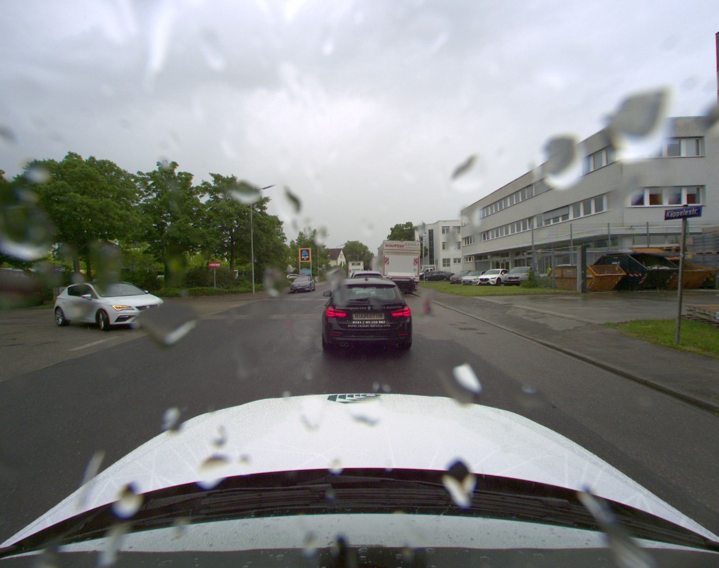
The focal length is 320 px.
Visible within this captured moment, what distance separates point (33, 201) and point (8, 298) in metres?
6.71

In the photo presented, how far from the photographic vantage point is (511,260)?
4301 cm

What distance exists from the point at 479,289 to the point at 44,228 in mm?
25029

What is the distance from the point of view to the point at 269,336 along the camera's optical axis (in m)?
8.14

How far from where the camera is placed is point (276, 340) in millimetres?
7533

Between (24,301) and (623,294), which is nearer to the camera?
(623,294)

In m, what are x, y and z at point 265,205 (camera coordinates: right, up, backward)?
(-8.75, 7.24, -29.69)

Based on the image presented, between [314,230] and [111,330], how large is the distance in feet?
204

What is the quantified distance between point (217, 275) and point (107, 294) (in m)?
14.1

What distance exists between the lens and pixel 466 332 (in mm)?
8524

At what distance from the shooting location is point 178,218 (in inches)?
893

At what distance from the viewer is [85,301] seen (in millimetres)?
9837

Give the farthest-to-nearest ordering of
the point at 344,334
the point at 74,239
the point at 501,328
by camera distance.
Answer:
the point at 74,239
the point at 501,328
the point at 344,334

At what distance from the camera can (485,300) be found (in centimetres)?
1655

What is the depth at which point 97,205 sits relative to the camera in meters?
16.5

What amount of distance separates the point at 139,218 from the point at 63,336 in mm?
13611

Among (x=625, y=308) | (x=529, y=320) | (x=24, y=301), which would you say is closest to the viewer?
(x=529, y=320)

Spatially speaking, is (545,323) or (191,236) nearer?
(545,323)

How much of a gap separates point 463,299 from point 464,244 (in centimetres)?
4555

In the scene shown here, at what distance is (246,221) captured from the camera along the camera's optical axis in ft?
86.6

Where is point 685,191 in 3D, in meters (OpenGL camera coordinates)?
(24.70, 6.94, -25.12)

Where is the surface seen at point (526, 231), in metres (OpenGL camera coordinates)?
(19.69, 6.14, -38.68)

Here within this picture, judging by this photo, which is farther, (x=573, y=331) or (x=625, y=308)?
(x=625, y=308)
